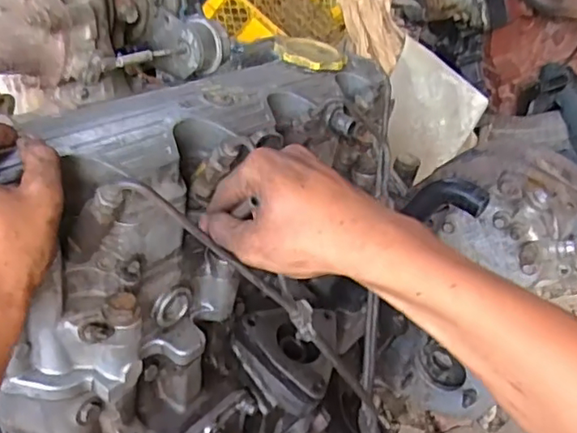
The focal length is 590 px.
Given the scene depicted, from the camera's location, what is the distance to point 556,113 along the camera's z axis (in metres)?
1.52

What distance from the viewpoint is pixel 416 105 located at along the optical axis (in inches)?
49.47

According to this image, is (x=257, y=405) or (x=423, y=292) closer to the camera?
(x=423, y=292)

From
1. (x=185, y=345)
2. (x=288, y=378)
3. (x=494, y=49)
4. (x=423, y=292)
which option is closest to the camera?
(x=423, y=292)

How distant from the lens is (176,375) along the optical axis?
0.47 metres

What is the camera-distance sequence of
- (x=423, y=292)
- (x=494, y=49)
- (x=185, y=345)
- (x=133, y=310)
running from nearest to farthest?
(x=423, y=292)
(x=133, y=310)
(x=185, y=345)
(x=494, y=49)

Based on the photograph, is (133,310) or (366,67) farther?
(366,67)

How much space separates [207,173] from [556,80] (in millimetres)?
1347

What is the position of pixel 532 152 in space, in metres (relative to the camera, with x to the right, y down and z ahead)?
(0.276, -0.073, 0.667)

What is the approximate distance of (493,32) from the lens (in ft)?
5.01

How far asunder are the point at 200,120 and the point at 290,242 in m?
0.19

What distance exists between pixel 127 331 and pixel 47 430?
103 mm

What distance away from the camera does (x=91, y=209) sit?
0.37 meters

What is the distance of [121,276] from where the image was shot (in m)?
0.42

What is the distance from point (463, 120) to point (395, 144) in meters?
0.18

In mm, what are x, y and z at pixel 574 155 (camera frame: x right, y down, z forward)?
(718, -154, 1484)

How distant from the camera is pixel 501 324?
27.9 cm

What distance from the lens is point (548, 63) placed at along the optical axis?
5.185ft

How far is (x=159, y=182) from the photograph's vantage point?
16.57 inches

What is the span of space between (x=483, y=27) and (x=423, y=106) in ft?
1.19

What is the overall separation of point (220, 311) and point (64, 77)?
0.853ft

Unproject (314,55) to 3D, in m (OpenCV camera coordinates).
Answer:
(0.027, -0.168, 0.616)

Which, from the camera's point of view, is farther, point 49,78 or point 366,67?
point 366,67
